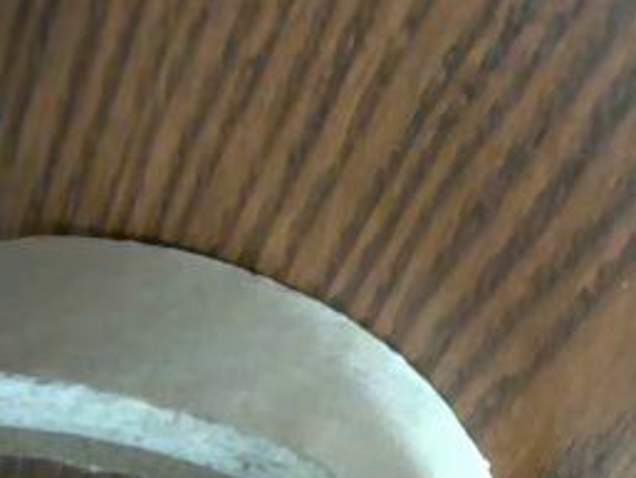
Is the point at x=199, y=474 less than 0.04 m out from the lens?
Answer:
No
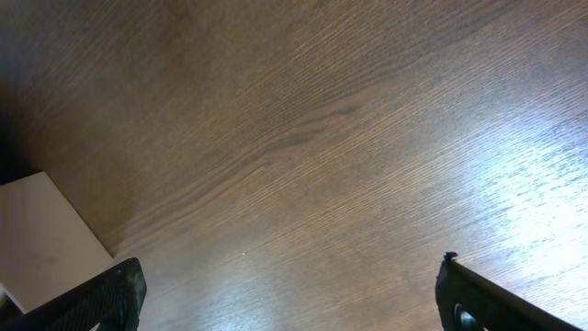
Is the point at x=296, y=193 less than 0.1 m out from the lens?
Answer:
No
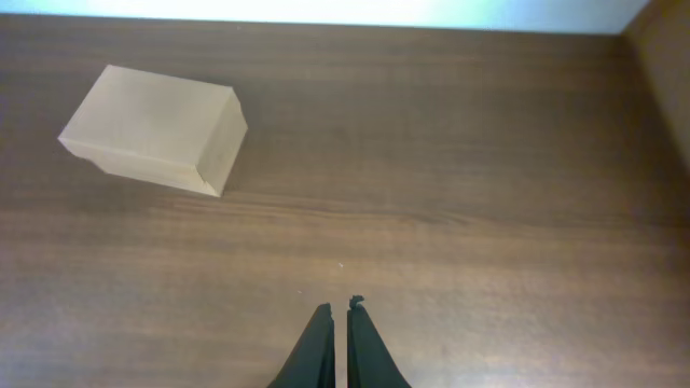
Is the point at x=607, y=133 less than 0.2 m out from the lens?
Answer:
No
